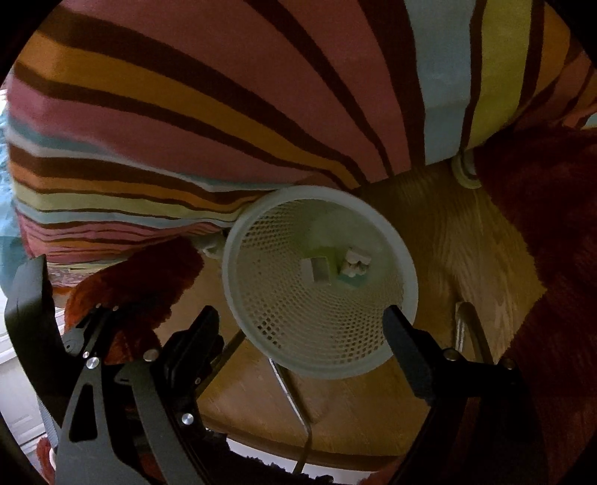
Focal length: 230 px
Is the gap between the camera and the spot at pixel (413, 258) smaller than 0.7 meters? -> Yes.
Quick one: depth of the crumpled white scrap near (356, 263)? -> Somewhere near 0.432 meters.
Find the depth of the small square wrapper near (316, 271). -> It's 0.438 meters away.
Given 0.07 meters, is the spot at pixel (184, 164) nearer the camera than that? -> No.
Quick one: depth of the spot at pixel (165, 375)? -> I'd say 0.062 meters.
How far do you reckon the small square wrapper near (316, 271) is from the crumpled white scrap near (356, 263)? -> Straight line: 0.079 meters.
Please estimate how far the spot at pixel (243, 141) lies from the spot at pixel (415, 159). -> Somewhere around 0.158 meters.
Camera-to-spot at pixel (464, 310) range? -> About 0.327 meters from the camera.
